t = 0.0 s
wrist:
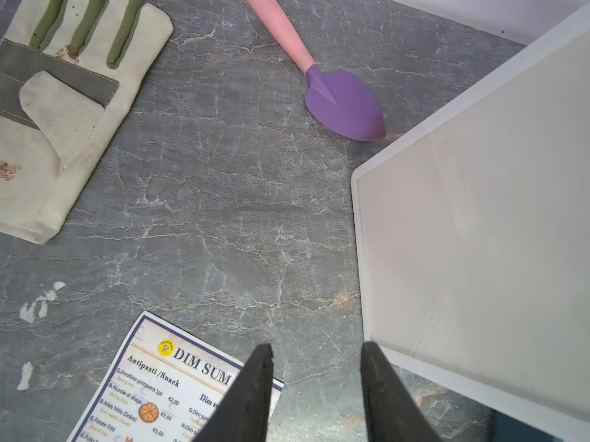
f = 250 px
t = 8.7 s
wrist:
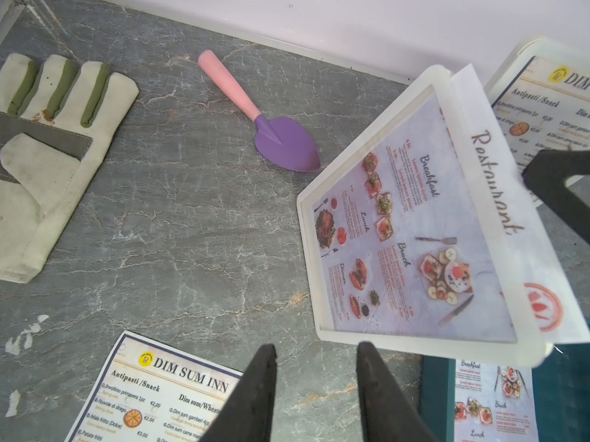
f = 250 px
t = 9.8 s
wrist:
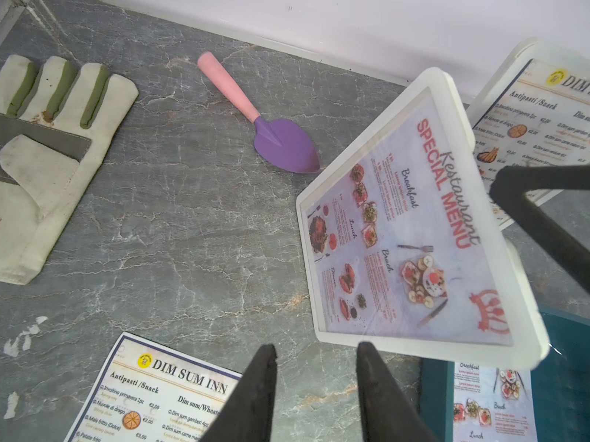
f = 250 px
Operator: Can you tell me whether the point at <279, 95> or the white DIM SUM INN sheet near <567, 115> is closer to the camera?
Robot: white DIM SUM INN sheet near <567, 115>
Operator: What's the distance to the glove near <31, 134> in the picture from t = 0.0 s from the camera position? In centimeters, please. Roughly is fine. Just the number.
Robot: 25
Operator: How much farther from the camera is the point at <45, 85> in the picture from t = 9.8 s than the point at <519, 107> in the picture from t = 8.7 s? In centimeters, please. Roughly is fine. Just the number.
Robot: 12
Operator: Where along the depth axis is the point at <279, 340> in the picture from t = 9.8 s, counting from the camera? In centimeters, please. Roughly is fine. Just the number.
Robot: 29
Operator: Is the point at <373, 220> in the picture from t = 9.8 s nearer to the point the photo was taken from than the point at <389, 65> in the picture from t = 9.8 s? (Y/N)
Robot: Y.
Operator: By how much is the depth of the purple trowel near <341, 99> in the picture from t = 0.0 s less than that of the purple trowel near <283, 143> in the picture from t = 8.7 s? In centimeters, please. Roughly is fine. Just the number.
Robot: 8
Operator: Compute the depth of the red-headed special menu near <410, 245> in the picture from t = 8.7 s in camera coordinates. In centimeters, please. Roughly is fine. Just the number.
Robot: 17
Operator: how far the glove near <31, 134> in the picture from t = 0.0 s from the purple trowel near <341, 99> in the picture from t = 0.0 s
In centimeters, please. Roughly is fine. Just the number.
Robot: 31
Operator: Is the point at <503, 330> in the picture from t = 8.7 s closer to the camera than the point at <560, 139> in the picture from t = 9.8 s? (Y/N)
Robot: Y.
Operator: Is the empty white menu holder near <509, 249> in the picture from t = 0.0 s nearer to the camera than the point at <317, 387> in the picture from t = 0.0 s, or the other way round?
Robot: empty white menu holder near <509, 249> in the picture from t = 0.0 s
